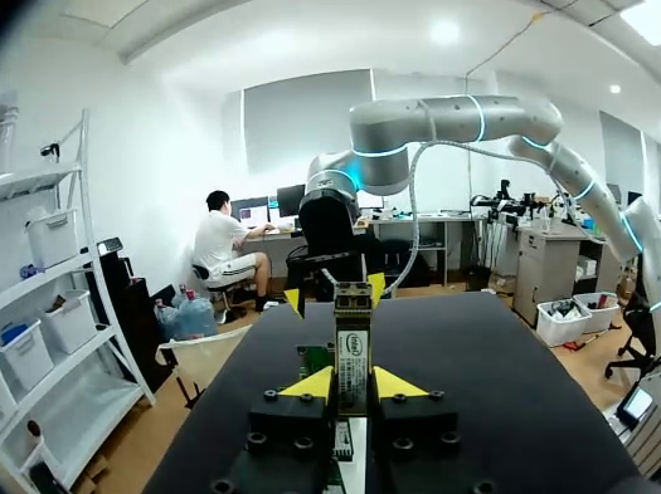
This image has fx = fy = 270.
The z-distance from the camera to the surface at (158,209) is 7.0 ft.
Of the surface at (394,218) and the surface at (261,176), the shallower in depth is the surface at (394,218).
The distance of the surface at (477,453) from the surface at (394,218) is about 8.0 ft.
